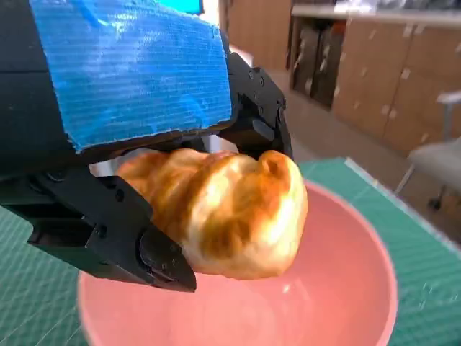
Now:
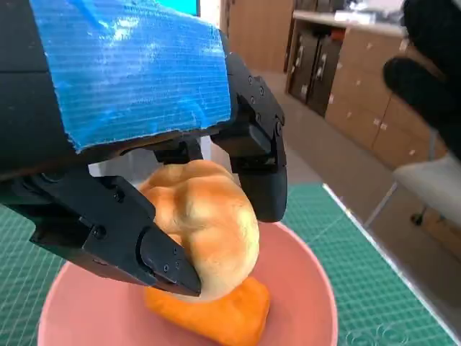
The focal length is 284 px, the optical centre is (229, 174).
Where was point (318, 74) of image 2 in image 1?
[322, 68]
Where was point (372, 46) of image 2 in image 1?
[375, 35]
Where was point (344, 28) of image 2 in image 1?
[345, 20]
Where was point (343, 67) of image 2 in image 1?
[346, 58]
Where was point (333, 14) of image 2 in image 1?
[332, 6]
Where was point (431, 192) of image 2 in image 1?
[450, 173]
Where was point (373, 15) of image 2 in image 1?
[373, 4]
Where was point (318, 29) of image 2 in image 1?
[317, 23]
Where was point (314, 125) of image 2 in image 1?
[321, 118]
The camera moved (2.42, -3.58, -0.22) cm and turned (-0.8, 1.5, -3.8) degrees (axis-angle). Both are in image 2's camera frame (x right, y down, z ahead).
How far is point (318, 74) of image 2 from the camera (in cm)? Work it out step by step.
In image 1: (322, 68)
Lens distortion: small
Corrected for the turn = (322, 68) rotated by (0.8, -1.5, 3.8) degrees = (321, 71)
Shift in x = 321 - 318 = 3 px, too small to triangulate
Estimated depth ≈ 280.8 cm
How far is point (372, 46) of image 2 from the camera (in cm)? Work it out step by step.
In image 1: (375, 35)
Lens distortion: small
Corrected for the turn = (375, 35) rotated by (0.8, -1.5, 3.8) degrees = (376, 42)
Shift in x = 376 - 372 = 4 px, too small to triangulate
Estimated depth ≈ 208.5 cm
